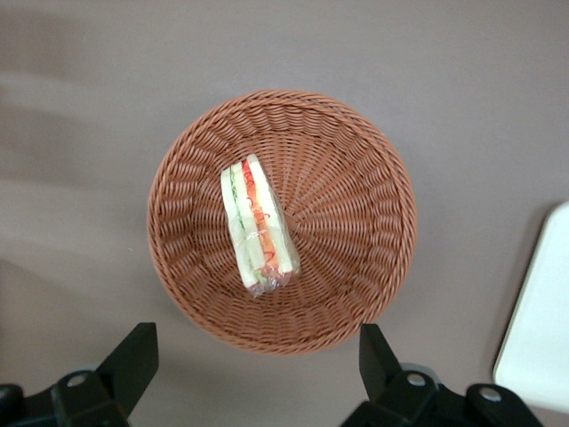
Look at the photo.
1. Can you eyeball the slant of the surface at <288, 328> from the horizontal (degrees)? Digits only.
56
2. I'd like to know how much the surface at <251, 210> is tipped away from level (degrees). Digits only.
42
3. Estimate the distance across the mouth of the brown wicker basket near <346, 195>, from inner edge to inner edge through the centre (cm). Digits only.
27
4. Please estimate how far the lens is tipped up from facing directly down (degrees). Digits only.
8
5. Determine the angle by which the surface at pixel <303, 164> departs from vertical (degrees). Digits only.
83
